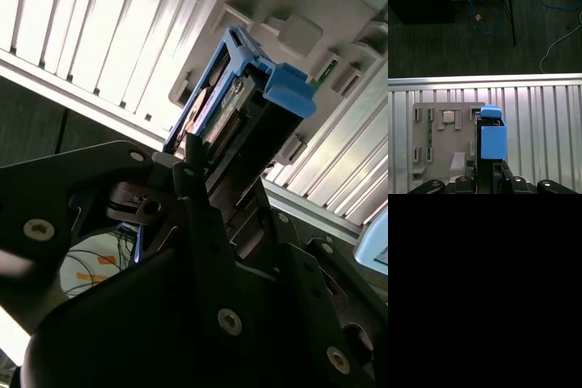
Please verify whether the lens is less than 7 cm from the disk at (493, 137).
No
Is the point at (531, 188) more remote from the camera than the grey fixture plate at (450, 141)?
No
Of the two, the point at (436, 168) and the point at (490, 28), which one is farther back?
The point at (490, 28)
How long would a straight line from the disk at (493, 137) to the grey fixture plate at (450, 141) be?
34.8 cm
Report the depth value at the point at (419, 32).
127.2 cm
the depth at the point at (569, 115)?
48.9 cm
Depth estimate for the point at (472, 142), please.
44.7 cm
